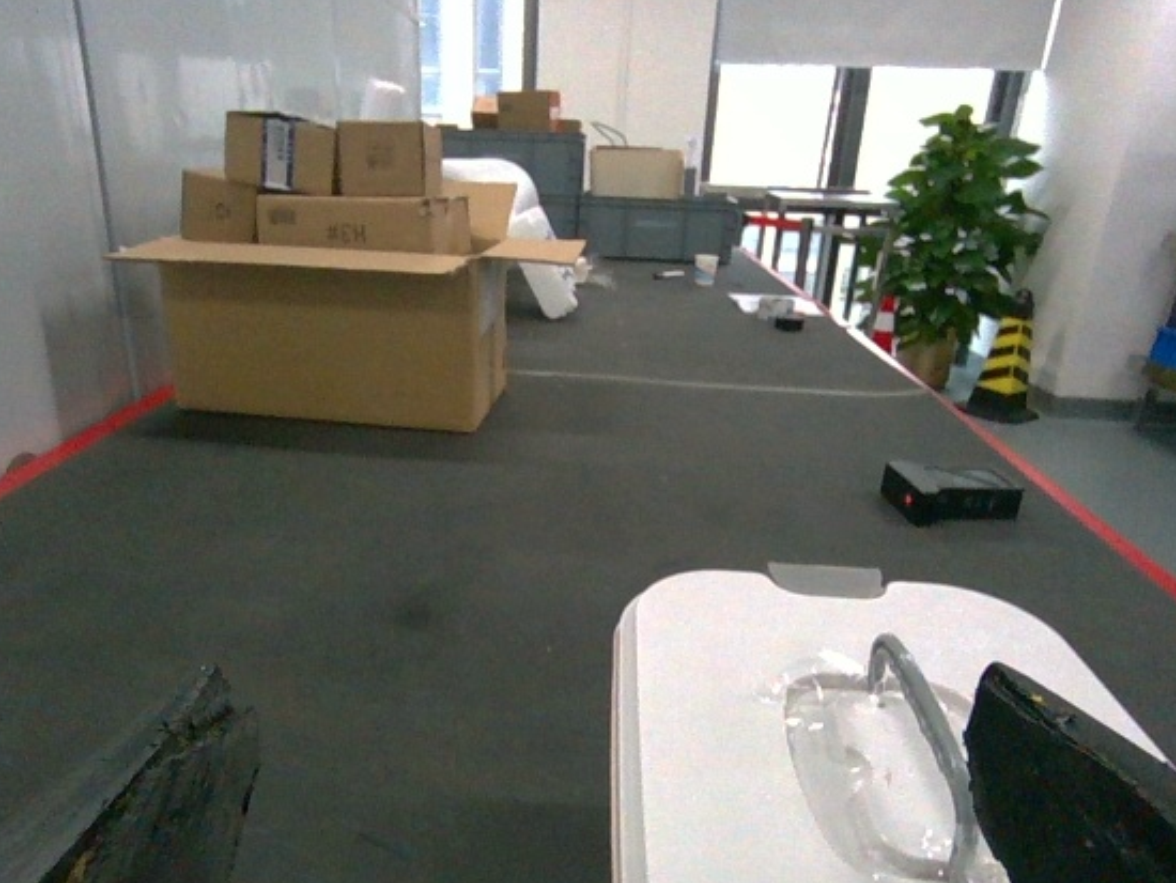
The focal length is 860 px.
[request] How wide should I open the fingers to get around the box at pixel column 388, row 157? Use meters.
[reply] 0.094
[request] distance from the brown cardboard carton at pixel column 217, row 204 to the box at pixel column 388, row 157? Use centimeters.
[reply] 25.3
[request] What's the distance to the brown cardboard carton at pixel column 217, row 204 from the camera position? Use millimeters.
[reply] 1200
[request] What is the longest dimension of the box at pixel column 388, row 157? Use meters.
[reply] 0.140
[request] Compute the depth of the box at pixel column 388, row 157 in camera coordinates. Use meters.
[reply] 1.165
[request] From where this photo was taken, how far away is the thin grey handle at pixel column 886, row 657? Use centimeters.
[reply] 37.7
